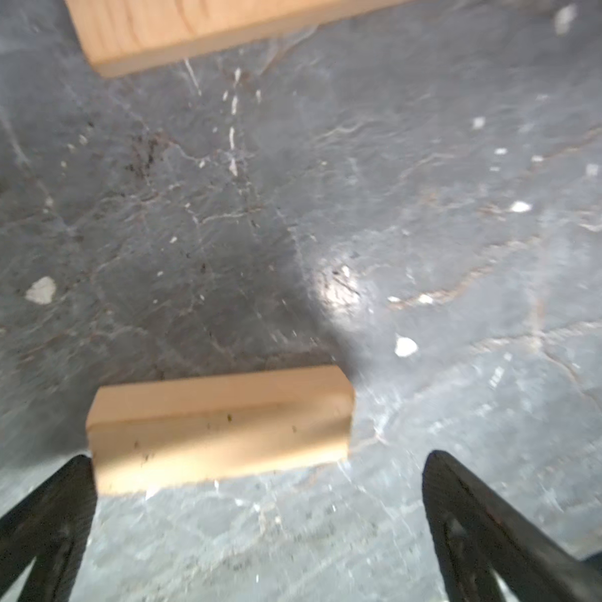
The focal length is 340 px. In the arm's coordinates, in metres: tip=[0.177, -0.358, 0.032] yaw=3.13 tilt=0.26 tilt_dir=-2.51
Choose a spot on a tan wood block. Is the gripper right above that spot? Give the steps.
Tan wood block: at (219, 427)
Spot straight below the gripper: (254, 464)
Gap right in the image ≈ -0.009 m
Gap up in the image ≈ 0.013 m
Image right, in the arm's axes = (cos(yaw), sin(yaw)) = (cos(3.13), sin(3.13)) = (-1.000, 0.012)
Image up, in the arm's axes = (-sin(yaw), cos(yaw)) = (-0.012, -1.000)
Move = gap right · image right + gap up · image up = -0.009 · (-1.000, 0.012) + 0.013 · (-0.012, -1.000) = (0.009, -0.013) m
Goal = tip + move = (0.177, -0.358) + (0.009, -0.013) = (0.186, -0.371) m
Distance to move = √(0.009² + (-0.013)²) = 0.016 m
Lined up (within 0.02 m)? 0.016 < 0.02, so yes
